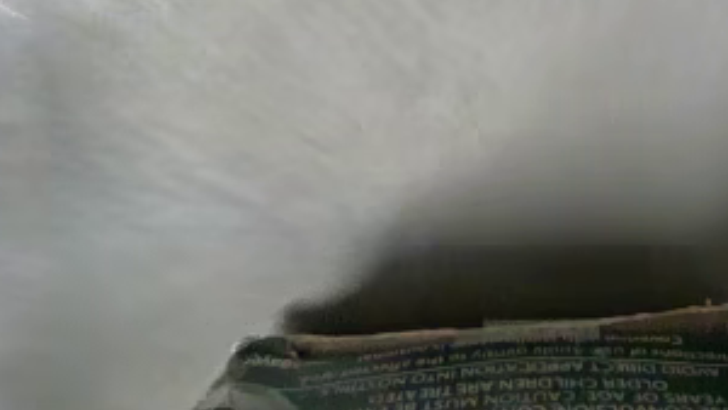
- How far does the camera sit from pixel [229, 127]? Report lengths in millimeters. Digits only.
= 97
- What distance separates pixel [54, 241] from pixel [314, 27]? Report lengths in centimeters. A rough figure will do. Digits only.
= 4
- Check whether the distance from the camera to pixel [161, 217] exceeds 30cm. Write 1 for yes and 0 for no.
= 0
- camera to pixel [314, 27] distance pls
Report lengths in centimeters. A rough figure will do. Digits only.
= 9
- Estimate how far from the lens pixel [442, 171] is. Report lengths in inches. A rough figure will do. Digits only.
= 4
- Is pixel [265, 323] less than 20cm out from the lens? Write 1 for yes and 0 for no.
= 1
